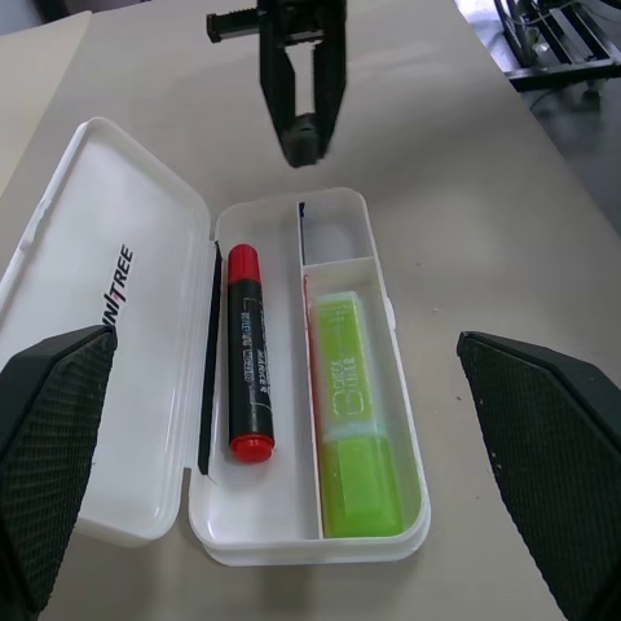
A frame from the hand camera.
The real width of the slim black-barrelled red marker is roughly 0.7in.
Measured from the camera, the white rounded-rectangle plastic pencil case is 9.8in away.
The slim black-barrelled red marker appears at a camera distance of 9.5in.
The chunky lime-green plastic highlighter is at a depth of 8.4in.
